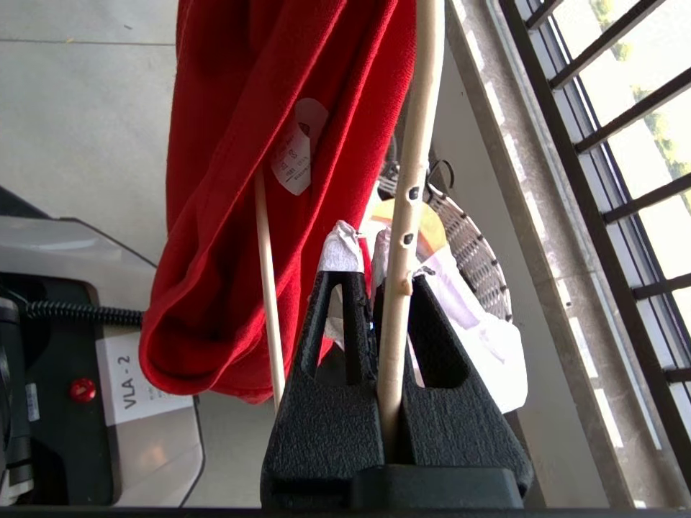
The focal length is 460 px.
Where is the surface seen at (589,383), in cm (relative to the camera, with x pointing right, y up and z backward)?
(37.7, -19.4, -73.5)

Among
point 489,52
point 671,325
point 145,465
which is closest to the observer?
point 145,465

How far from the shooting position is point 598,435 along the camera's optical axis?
726 mm

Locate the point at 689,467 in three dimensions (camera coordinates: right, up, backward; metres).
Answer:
(0.498, -0.303, -0.689)

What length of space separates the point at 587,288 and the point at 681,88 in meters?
0.322

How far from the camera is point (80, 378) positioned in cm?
52.9

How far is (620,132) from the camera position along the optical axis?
29.56 inches

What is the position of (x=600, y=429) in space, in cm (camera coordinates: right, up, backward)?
(38.8, -26.1, -72.2)

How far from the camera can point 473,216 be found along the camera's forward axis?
3.077 ft

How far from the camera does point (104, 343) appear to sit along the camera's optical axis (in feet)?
1.788

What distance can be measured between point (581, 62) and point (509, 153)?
0.582ft

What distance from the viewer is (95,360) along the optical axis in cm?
53.9

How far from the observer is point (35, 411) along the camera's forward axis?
1.664ft

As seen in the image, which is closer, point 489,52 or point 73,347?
point 73,347

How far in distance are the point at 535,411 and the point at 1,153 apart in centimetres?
106.7

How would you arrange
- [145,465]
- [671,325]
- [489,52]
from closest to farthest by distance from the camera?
[145,465], [671,325], [489,52]

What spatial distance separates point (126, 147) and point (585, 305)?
0.881 metres

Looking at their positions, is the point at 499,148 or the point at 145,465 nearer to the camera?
the point at 145,465

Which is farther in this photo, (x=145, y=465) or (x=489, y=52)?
(x=489, y=52)

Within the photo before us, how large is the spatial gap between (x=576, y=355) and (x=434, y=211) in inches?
13.21

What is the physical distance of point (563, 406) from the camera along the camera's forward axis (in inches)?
30.92

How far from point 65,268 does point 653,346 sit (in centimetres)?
83.5

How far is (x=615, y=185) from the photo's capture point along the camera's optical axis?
0.805 m
